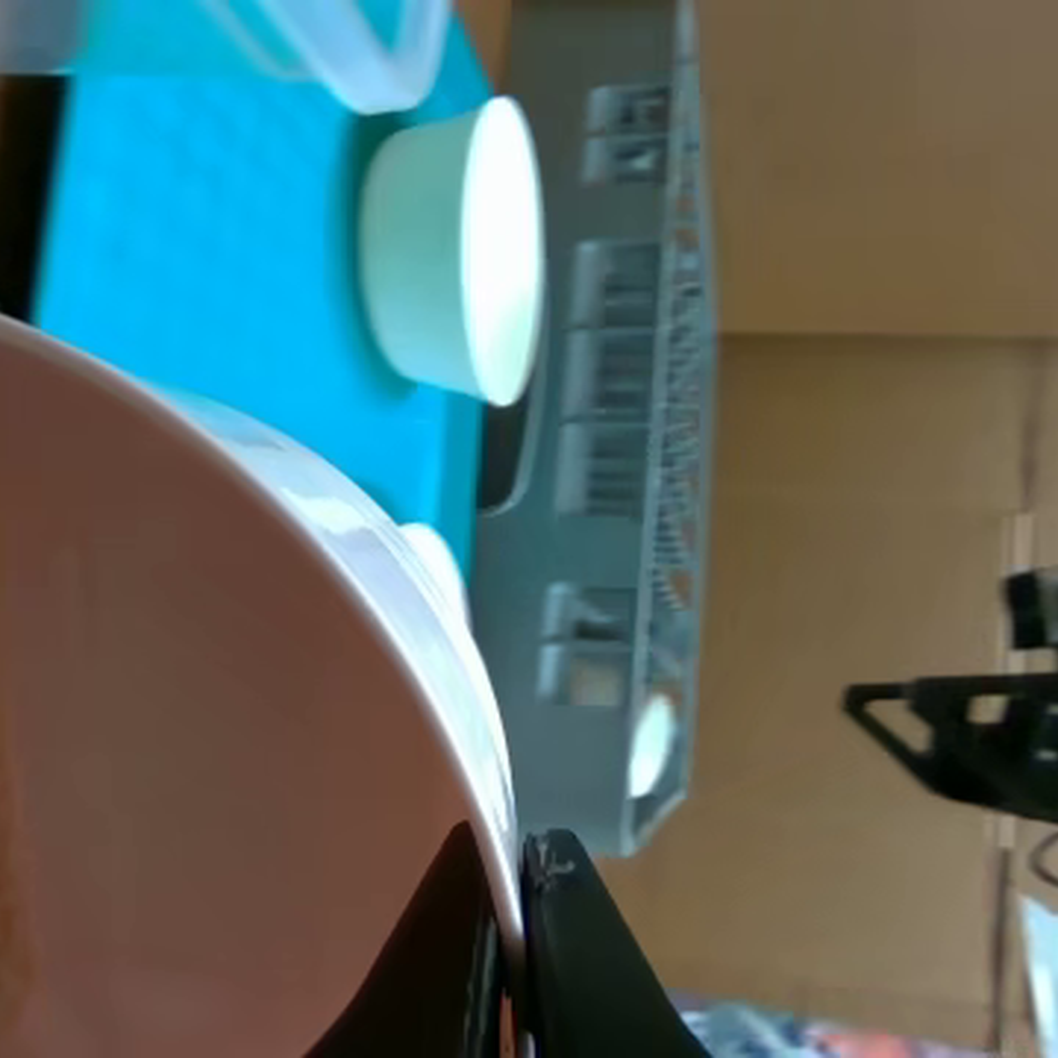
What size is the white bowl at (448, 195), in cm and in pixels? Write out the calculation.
True size ≈ 9.9 cm
Edge pixels: (451, 119), (451, 389)
Size in pixels = 389 - 119 = 270 px
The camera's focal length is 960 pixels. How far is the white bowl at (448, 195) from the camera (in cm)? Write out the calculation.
Distance = focal length · true size / size in pixels = 960 · 9.9 / 270 = 35.2 cm
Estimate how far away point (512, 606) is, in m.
0.492
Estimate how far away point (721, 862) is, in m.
1.138
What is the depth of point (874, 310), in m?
1.062
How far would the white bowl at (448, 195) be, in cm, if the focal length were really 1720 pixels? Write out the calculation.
Distance = focal length · true size / size in pixels = 1720 · 9.9 / 270 = 63.1 cm
